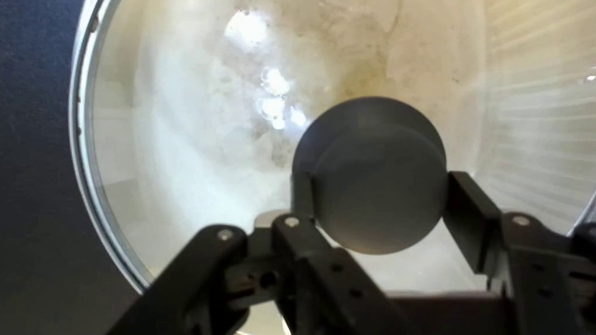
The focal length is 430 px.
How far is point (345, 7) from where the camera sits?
0.813 feet

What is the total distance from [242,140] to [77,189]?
11.7 cm

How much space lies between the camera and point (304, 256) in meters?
0.102

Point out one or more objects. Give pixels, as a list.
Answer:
- glass lid (364, 84)

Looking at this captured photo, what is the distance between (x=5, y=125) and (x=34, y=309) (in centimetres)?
14.4

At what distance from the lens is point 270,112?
273 mm

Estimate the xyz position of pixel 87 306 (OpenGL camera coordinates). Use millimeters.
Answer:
(-157, -104, -328)

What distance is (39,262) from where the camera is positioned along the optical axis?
311 mm

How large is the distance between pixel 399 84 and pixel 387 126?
0.119 metres

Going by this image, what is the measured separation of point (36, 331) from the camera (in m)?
0.335

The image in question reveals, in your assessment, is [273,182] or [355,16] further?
[273,182]

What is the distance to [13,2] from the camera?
0.245 meters

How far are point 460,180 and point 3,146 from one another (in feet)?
0.901

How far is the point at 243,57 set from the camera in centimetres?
25.8

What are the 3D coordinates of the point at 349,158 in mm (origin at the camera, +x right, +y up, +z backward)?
(18, 3, -155)

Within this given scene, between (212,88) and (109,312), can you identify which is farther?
(109,312)

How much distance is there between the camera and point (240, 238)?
11.6 centimetres

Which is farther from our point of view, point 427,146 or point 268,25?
point 268,25
